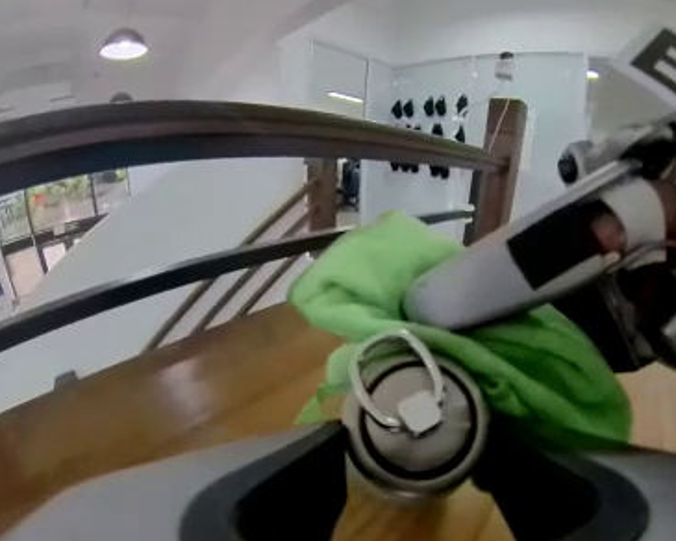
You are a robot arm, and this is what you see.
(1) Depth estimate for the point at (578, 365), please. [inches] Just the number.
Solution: 3.0
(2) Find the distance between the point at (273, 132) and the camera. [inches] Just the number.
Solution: 16.8
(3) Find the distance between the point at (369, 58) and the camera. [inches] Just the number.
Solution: 123.2
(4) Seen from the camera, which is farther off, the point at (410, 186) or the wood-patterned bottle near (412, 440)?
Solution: point at (410, 186)
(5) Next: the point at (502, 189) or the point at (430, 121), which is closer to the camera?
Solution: point at (502, 189)
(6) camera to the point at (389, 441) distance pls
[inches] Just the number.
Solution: 3.2
